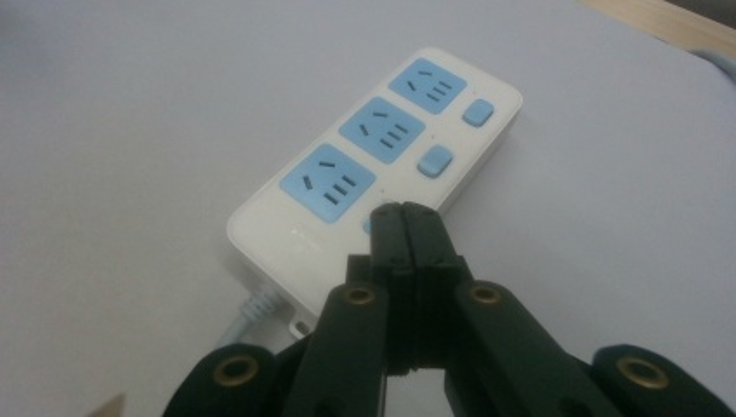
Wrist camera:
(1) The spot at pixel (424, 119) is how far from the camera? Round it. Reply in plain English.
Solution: The camera is 20 cm from the spot at pixel (424, 119).
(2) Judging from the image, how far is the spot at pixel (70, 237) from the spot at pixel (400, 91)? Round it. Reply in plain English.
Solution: approx 19 cm
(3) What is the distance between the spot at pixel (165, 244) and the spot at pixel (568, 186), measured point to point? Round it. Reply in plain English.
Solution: roughly 22 cm
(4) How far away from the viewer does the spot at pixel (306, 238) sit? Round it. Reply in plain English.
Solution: Approximately 16 cm.
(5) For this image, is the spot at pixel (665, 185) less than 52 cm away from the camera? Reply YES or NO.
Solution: YES
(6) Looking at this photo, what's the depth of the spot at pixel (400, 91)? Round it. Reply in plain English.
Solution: Estimated at 21 cm.
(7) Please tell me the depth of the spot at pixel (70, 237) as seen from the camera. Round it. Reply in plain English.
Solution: I'd say 19 cm.
